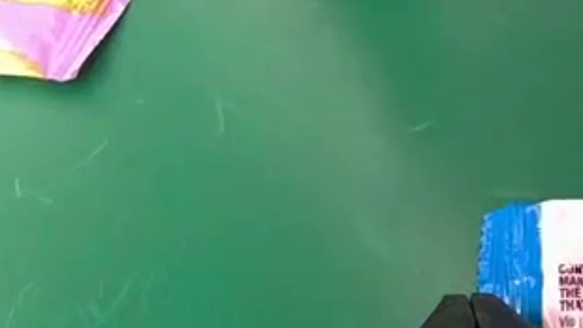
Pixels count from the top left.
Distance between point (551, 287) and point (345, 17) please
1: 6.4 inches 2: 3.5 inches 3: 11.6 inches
2
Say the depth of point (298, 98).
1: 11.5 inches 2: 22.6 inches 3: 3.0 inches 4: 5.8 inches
4
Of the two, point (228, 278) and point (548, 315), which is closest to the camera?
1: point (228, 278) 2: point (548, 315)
2
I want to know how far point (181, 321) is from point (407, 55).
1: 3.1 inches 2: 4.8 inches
1
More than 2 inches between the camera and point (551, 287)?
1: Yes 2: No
1
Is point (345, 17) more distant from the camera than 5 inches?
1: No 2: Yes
2
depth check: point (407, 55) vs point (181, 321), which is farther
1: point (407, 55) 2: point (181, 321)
1
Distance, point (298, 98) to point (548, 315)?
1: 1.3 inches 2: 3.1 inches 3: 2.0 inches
2
